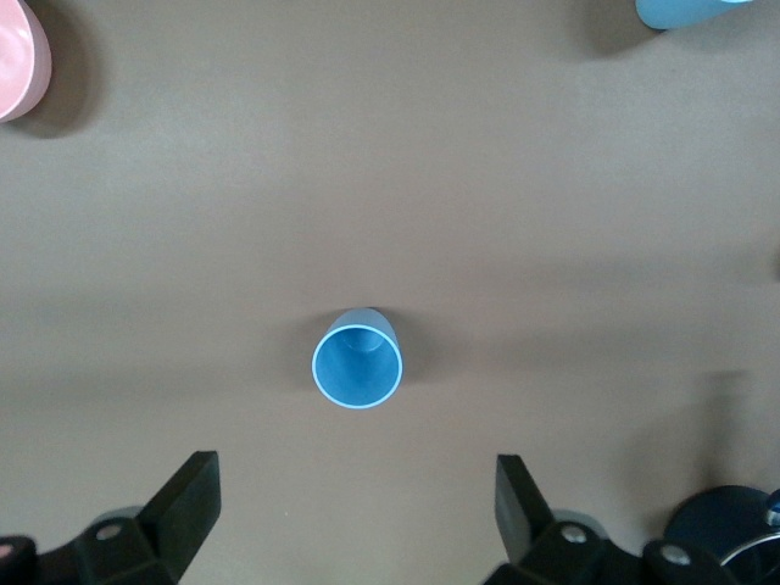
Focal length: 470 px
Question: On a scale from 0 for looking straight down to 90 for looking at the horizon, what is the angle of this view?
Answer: 14°

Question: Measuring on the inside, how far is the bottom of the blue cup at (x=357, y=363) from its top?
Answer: 104 millimetres

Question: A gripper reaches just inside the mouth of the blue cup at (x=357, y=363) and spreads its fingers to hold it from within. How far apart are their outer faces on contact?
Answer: 72 millimetres

